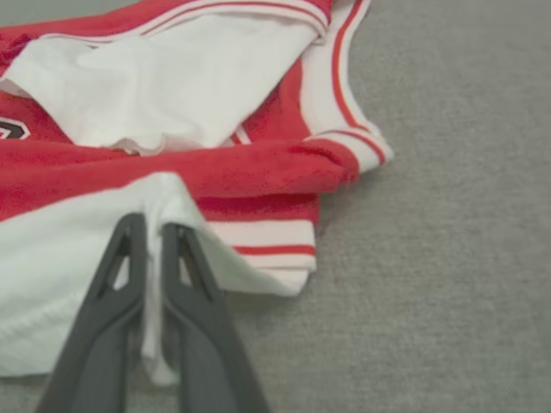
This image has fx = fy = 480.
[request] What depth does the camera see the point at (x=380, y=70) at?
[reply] Approx. 0.240 metres
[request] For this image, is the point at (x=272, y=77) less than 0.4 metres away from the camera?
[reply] Yes
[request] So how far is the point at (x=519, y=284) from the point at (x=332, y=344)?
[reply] Approx. 0.062 metres
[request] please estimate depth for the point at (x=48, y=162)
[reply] Approx. 0.177 metres
